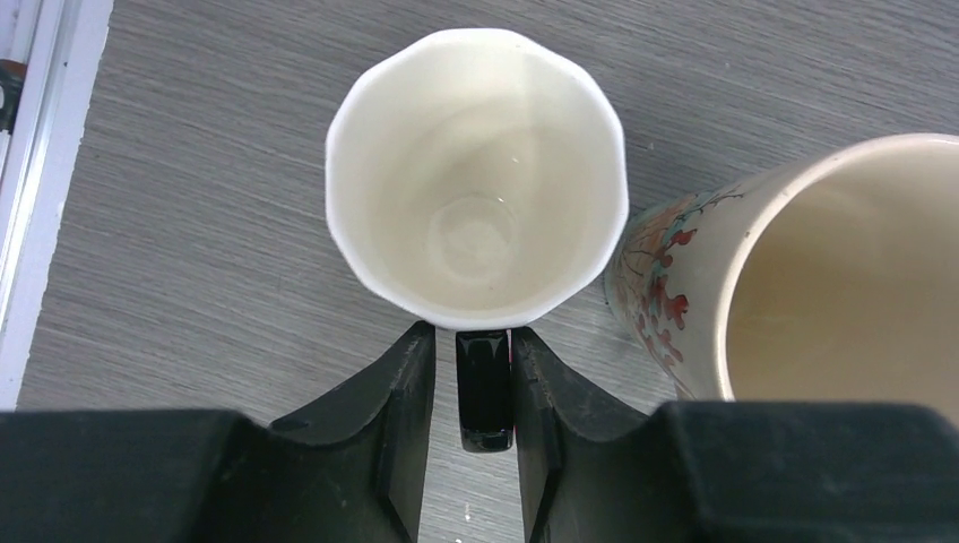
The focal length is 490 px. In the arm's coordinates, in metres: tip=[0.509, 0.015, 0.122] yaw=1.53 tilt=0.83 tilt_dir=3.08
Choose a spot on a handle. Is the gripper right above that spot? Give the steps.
Handle: pixel (484, 390)
Spot straight below the gripper: (471, 333)
Gap right in the picture ≈ 0.004 m
Gap up in the picture ≈ -0.014 m
Picture right, in the arm's axes = (cos(yaw), sin(yaw)) = (cos(1.53), sin(1.53)) = (0.041, 0.999)
Picture up, in the arm's axes = (-sin(yaw), cos(yaw)) = (-0.999, 0.041)
Move = gap right · picture right + gap up · picture up = 0.004 · (0.041, 0.999) + (-0.014) · (-0.999, 0.041) = (0.014, 0.003) m
New position = tip + move = (0.509, 0.015) + (0.014, 0.003) = (0.523, 0.018) m
Length of the move = √(0.014² + 0.003²) = 0.014 m
Lined up (within 0.02 m)? 0.014 < 0.02, so yes
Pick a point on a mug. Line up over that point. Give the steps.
Mug: pixel (784, 276)
Spot straight below the gripper: (471, 333)
Gap right in the picture ≈ 0.134 m
Gap up in the picture ≈ 0.015 m
Picture right, in the arm's axes = (cos(yaw), sin(yaw)) = (cos(1.53), sin(1.53)) = (0.041, 0.999)
Picture up, in the arm's axes = (-sin(yaw), cos(yaw)) = (-0.999, 0.041)
Move = gap right · picture right + gap up · picture up = 0.134 · (0.041, 0.999) + 0.015 · (-0.999, 0.041) = (-0.009, 0.134) m
New position = tip + move = (0.509, 0.015) + (-0.009, 0.134) = (0.500, 0.149) m
Length of the move = √((-0.009)² + 0.134²) = 0.134 m
Lined up before the move (within 0.02 m)? 0.134 ≥ 0.02, so no
